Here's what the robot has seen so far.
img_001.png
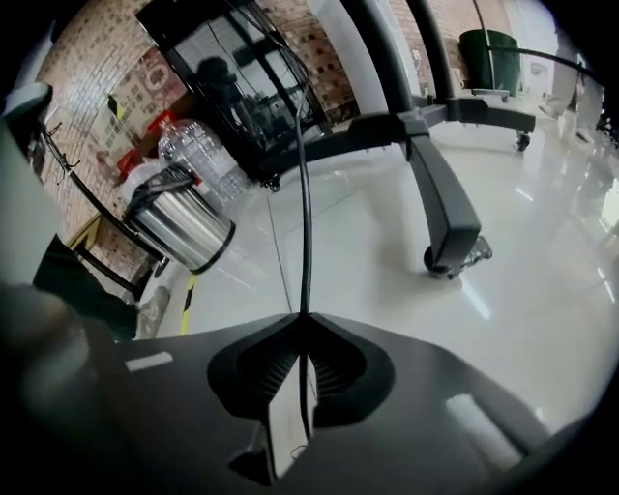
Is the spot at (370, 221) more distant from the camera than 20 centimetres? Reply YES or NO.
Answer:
YES.
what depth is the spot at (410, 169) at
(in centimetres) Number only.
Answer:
28.3
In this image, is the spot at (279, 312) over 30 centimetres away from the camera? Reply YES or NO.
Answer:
NO.
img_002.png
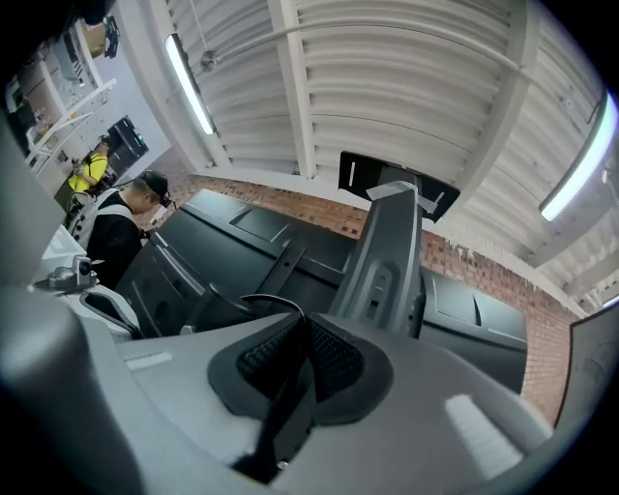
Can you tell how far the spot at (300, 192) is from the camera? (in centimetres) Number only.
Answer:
133.8
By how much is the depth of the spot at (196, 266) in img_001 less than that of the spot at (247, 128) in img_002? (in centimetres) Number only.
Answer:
94.0
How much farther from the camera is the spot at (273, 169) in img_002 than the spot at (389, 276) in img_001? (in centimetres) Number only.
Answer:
155.1
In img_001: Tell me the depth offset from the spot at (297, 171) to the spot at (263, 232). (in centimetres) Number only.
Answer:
-17.2
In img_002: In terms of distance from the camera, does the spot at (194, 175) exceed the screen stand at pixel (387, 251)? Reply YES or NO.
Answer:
YES.
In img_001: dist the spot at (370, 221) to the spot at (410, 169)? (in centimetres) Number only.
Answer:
19.4
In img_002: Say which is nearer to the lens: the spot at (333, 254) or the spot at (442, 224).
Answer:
spot at (333, 254)
